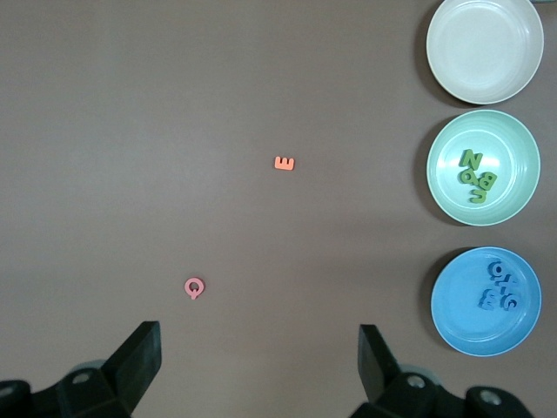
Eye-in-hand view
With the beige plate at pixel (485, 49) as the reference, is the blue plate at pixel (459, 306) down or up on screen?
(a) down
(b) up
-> (a) down
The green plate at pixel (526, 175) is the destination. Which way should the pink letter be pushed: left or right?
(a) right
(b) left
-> (a) right
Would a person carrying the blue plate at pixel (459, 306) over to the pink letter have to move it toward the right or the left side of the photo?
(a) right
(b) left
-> (b) left
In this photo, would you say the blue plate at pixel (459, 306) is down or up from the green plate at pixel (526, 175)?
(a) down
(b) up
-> (a) down
